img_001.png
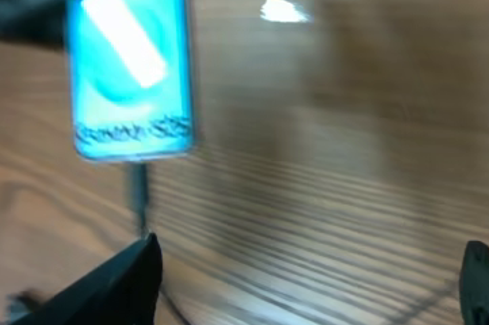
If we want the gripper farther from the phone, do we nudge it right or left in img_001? right
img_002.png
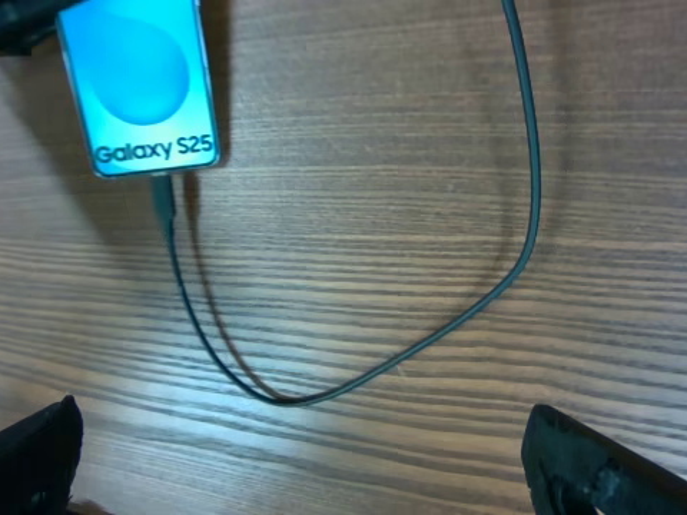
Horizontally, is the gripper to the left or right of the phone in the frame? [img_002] right
